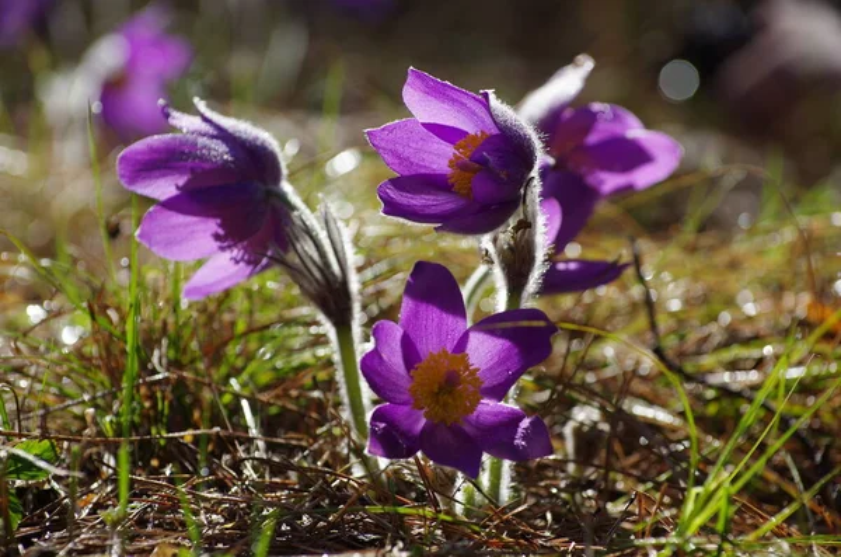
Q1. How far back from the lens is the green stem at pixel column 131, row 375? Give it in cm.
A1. 38 centimeters

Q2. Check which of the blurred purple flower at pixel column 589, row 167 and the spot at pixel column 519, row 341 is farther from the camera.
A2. the blurred purple flower at pixel column 589, row 167

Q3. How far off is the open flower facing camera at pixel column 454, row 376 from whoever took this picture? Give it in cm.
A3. 36 centimeters

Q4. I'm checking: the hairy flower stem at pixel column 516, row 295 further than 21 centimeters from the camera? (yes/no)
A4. yes

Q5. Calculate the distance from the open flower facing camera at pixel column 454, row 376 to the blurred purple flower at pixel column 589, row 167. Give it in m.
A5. 0.10 meters

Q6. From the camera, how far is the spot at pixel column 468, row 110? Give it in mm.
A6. 357 millimeters

